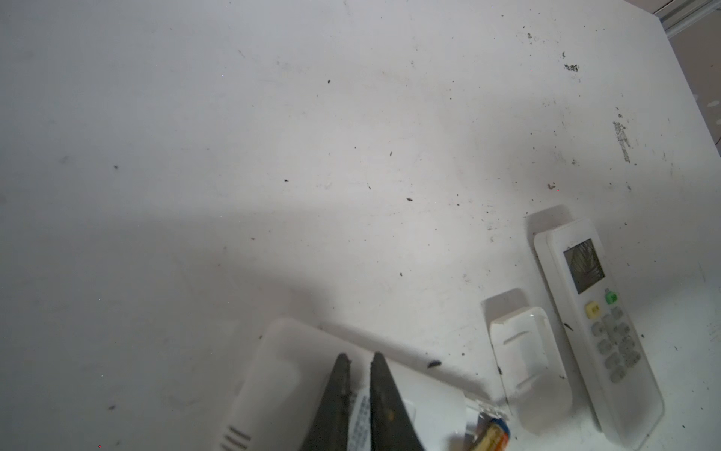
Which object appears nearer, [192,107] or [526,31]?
[192,107]

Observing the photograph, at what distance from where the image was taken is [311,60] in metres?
0.14

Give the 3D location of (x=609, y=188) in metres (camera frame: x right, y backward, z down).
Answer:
(0.233, -0.235, -0.027)

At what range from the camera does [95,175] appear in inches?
3.76

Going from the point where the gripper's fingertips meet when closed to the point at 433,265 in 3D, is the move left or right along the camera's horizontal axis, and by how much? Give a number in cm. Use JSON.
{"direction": "right", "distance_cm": 4.2}

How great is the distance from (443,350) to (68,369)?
148 millimetres

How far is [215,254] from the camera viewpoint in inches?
4.09

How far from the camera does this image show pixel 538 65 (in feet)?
0.79

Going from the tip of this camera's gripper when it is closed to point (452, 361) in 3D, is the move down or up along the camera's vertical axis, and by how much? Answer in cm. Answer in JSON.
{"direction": "down", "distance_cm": 1.8}

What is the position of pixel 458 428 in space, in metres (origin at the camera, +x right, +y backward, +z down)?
(0.043, -0.109, 0.084)

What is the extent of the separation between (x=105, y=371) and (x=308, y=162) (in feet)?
0.34

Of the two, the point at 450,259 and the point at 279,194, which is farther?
the point at 450,259

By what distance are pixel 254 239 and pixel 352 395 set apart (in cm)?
7.1

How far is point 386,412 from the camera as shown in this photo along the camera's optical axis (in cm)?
6.7

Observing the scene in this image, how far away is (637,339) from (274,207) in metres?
0.25

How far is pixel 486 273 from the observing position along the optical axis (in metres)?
0.15

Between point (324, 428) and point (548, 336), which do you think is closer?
point (324, 428)

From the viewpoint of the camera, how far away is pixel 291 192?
0.398ft

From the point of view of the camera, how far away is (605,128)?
26.2cm

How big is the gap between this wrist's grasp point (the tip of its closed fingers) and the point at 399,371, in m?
0.02

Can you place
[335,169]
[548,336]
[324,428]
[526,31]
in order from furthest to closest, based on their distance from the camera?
[526,31] → [548,336] → [335,169] → [324,428]

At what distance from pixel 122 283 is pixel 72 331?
1.8 cm

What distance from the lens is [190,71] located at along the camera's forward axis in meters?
0.12

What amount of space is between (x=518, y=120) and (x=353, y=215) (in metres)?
0.17

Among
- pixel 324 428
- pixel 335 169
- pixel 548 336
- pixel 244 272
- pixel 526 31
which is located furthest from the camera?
pixel 526 31

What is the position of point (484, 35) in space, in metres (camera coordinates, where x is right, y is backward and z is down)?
(0.108, -0.217, -0.147)

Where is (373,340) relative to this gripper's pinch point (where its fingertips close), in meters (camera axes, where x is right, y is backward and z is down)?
(0.008, -0.026, 0.002)
